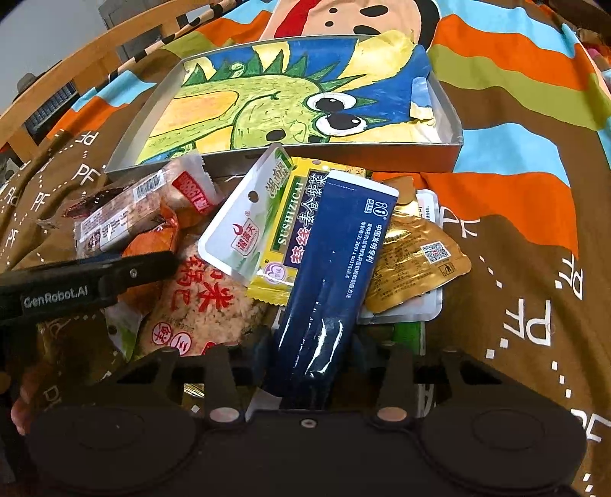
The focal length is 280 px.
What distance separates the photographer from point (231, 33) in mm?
384

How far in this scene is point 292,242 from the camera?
0.167 metres

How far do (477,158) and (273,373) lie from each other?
0.757ft

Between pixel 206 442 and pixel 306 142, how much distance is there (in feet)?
0.848

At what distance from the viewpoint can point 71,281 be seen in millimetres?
96

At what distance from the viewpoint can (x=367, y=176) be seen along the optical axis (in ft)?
0.626

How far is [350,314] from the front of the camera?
0.143m

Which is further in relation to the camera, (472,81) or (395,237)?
(472,81)

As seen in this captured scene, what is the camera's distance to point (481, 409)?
0.167ft

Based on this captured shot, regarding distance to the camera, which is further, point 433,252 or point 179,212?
point 179,212

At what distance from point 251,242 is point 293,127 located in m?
0.163

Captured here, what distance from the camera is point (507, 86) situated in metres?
0.227

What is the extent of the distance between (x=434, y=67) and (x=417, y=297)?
0.953 ft

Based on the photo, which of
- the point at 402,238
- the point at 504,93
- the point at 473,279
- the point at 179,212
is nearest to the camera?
the point at 473,279

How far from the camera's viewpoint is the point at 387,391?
2.57 inches

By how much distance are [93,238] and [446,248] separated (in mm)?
269

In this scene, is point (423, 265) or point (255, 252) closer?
point (423, 265)

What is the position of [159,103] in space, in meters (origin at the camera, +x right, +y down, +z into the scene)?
(-0.208, -0.224, 0.315)

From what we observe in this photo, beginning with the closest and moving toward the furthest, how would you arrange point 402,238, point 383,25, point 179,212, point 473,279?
point 473,279 < point 402,238 < point 179,212 < point 383,25

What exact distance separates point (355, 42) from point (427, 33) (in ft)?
0.375

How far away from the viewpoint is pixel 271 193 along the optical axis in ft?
0.587

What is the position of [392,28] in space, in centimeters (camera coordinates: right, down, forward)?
(12.8, -36.0, 31.4)

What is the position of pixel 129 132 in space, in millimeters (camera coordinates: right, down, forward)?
(-219, -161, 272)
